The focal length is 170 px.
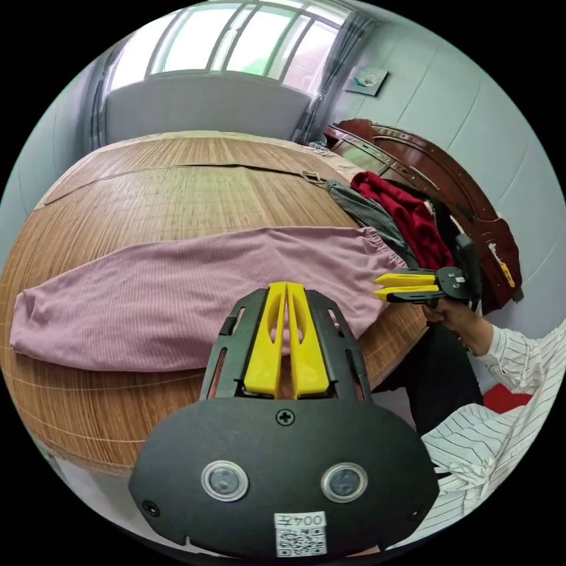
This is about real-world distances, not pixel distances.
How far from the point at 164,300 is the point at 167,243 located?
116 millimetres

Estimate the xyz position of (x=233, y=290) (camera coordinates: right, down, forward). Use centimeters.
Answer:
(-7.8, 0.3, 24.6)

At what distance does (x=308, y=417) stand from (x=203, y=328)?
193 mm

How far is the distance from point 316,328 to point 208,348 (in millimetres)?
160

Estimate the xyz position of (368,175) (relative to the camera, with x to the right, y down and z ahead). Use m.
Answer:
(0.387, -0.517, 0.602)

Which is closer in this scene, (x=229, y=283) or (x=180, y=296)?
(x=180, y=296)

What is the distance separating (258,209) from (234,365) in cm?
43.6

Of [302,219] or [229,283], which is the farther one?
[302,219]

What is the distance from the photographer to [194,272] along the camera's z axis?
0.782ft

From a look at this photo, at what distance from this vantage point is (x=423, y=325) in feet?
1.243

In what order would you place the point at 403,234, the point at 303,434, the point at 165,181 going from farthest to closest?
the point at 403,234 → the point at 165,181 → the point at 303,434

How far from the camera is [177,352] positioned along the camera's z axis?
17.2cm

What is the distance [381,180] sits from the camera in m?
0.563

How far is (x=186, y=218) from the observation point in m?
0.322

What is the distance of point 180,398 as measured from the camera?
152 millimetres

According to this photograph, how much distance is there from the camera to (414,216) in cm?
46.0

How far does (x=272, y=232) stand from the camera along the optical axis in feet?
1.123

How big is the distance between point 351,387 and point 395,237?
61.1 cm

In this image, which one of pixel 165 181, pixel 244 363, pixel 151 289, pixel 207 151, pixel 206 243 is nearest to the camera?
pixel 244 363

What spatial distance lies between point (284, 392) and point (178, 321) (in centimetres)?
17.1

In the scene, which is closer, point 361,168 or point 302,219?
point 302,219

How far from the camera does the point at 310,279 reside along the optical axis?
1.008 ft

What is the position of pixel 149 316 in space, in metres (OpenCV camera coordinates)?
(-0.181, 0.037, 0.178)
